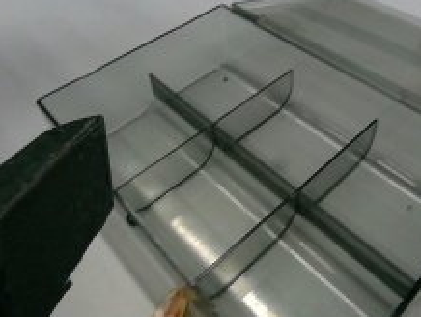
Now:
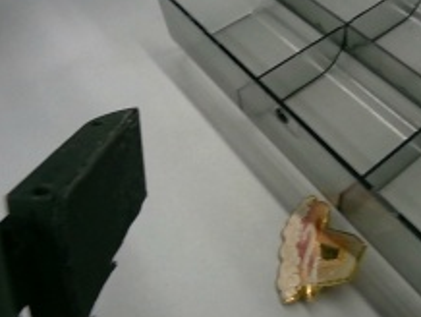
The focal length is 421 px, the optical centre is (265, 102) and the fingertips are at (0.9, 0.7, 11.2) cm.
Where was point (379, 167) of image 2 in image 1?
[230, 255]
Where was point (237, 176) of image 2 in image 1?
[112, 274]
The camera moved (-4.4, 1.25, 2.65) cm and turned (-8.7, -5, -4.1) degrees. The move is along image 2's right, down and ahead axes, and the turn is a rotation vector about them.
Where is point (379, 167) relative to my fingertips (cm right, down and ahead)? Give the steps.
In image 1: (230, 255)
Lens distortion: small
Corrected for the turn = (230, 255) rotated by (8.7, 5, 4.1) degrees = (259, 184)
Shift in x = 259 - 379 = -120 px
Pixels from centre = 259 - 265 = -6 px
Depth = (focal length * move right - pixels from centre * move ahead) / shift = (421 * (-4.4) - (-6) * 2.65) / (-120) = (-1852.4 - (-15.9)) / (-120) = -1836.5 / (-120) = 15.3 cm
Right of the camera = (x - centre x) * depth / focal length = (379 - 265) * 15.3 / 421 = 4.1 cm
Down from the camera = (y - centre y) * depth / focal length = (167 - 102) * 15.3 / 421 = 2.4 cm
Offset = (right, down, depth) - fingertips = (4.1, 2.4, 15.3) - (0.9, 0.7, 11.2) = (3.2, 1.7, 4.1) cm
Would closing now pinch that exact spot? no
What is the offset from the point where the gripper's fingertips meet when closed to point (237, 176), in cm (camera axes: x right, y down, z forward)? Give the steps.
In image 1: (112, 274)
Lens distortion: small
Corrected for the turn = (112, 274) rotated by (8.7, 5, 4.1) degrees = (150, 191)
Shift in x = 150 - 237 = -87 px
Pixels from centre = 150 - 265 = -115 px
Depth = (focal length * move right - pixels from centre * move ahead) / shift = (421 * (-4.4) - (-115) * 2.65) / (-87) = (-1852.4 - (-304.75)) / (-87) = -1547.65 / (-87) = 17.8 cm
Right of the camera = (x - centre x) * depth / focal length = (237 - 265) * 17.8 / 421 = -1.2 cm
Down from the camera = (y - centre y) * depth / focal length = (176 - 102) * 17.8 / 421 = 3.1 cm
Offset = (right, down, depth) - fingertips = (-1.2, 3.1, 17.8) - (0.9, 0.7, 11.2) = (-2.1, 2.4, 6.6) cm
Would closing now pinch that exact spot? no
